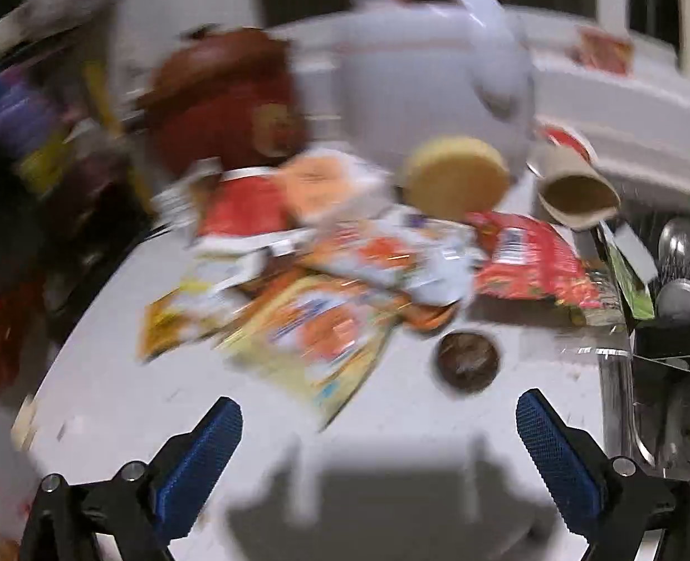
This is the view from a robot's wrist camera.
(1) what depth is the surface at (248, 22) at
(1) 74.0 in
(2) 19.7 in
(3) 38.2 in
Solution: 2
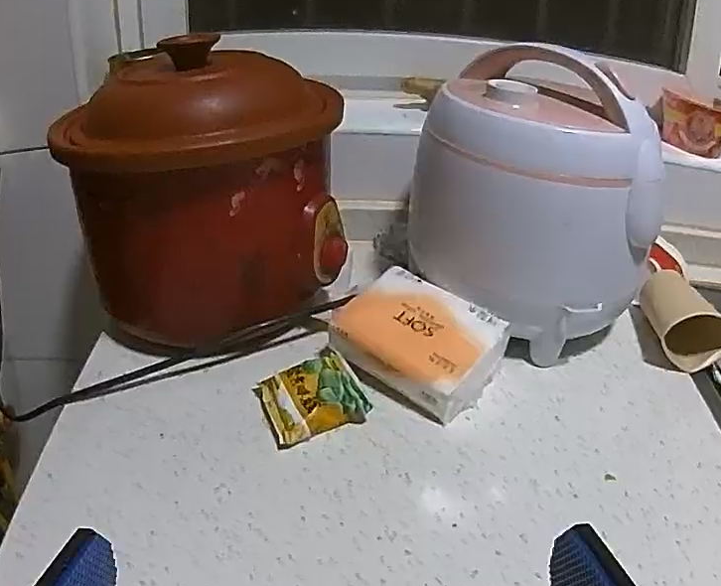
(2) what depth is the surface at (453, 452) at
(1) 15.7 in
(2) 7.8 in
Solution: 1
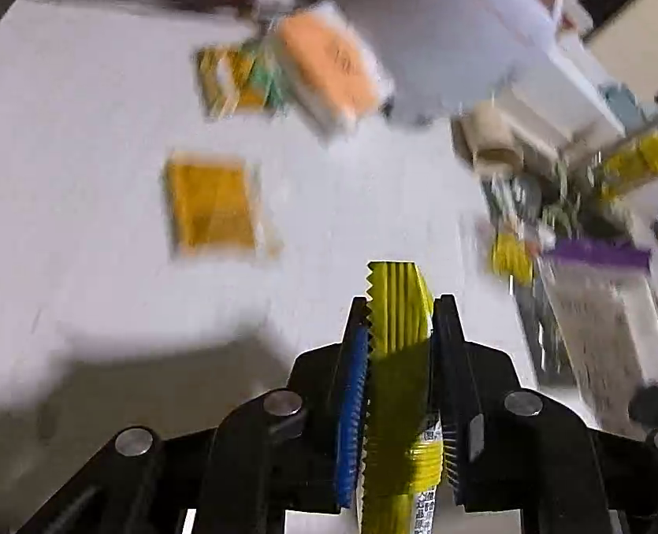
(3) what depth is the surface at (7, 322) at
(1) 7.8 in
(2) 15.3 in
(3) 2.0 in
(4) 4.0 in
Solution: 1
